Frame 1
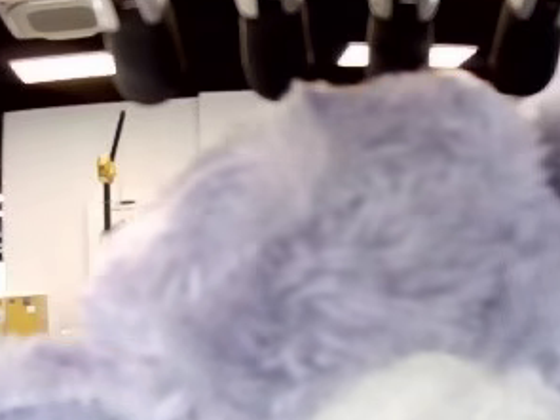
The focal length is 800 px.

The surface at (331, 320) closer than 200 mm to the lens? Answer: yes
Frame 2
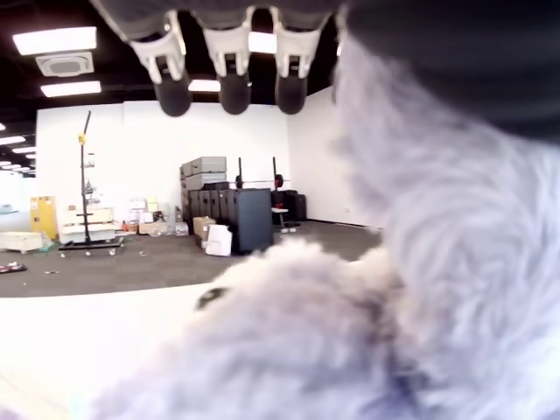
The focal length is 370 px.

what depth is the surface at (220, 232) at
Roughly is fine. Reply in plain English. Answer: Roughly 4044 mm from the viewpoint.
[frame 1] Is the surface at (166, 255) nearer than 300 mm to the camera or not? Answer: yes
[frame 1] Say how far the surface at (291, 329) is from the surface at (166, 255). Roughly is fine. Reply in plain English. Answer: My estimate is 25 mm.
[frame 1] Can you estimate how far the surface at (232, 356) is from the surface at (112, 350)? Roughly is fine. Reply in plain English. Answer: Around 25 mm.
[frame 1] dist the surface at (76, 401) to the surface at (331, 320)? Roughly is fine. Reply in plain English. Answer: Approximately 49 mm.
